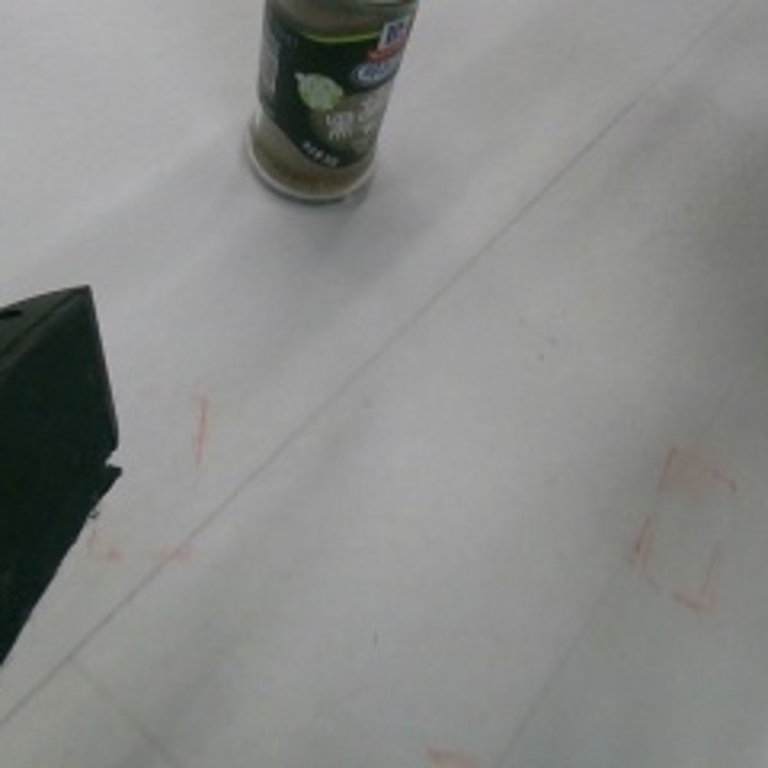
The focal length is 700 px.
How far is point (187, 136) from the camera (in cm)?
21.9
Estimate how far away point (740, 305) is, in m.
0.247
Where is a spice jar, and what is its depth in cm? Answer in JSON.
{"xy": [334, 40], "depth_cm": 16.4}
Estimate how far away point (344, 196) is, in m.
0.219
